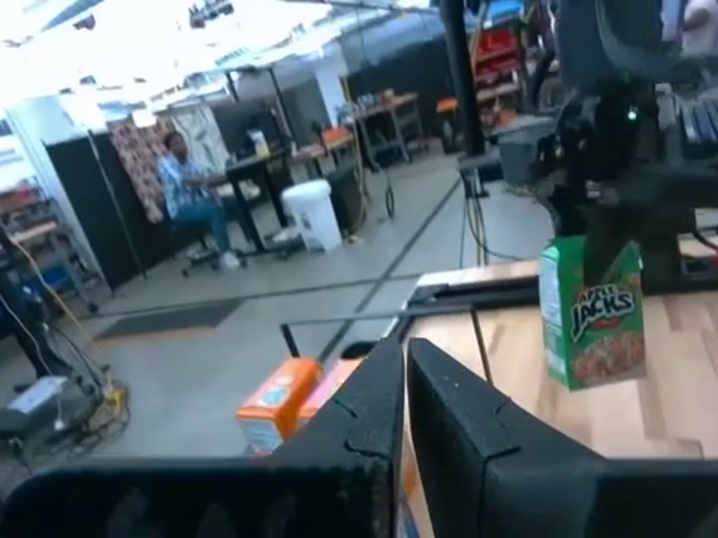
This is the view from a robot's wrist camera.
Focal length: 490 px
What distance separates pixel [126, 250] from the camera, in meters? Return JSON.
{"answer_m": 5.287}

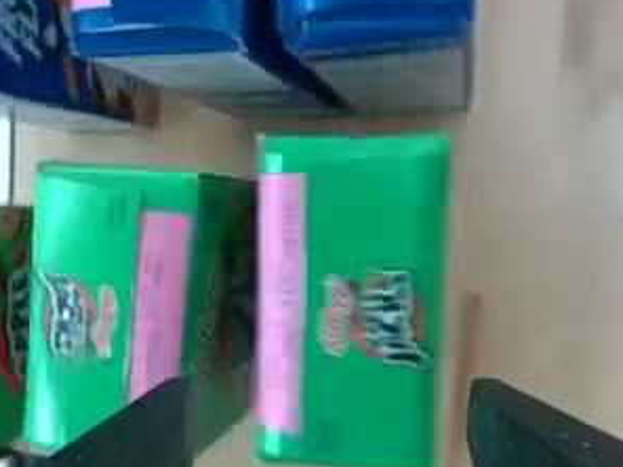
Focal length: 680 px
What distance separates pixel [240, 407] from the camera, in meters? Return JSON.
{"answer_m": 0.185}

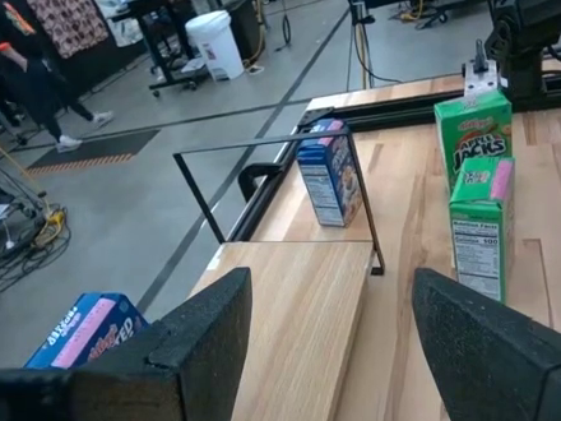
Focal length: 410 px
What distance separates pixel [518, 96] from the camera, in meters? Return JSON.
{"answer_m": 0.608}

